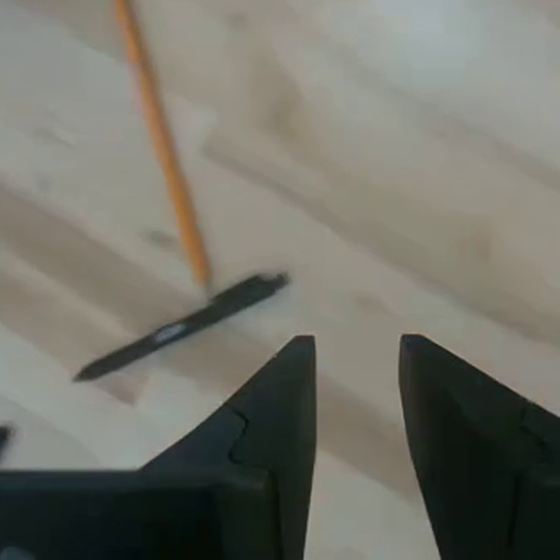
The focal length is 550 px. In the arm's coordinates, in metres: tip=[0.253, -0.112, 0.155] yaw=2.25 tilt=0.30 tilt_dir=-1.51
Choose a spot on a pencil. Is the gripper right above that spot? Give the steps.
Pencil: at (122, 0)
Where the gripper would land: (413, 235)
Error right in the picture ≈ -0.149 m
Error up in the picture ≈ 0.116 m
Picture right, in the arm's axes = (cos(yaw), sin(yaw)) = (cos(2.25), sin(2.25)) = (-0.628, 0.778)
Picture up, in the arm's axes = (-sin(yaw), cos(yaw)) = (-0.778, -0.628)
Move = error right · picture right + error up · picture up = -0.149 · (-0.628, 0.778) + 0.116 · (-0.778, -0.628) = (0.003, -0.189) m
Goal = tip + move = (0.253, -0.112) + (0.003, -0.189) = (0.256, -0.301) m
Distance to move = √(0.003² + (-0.189)²) = 0.189 m
Lined up (within 0.02 m)? 0.189 ≥ 0.02, so no
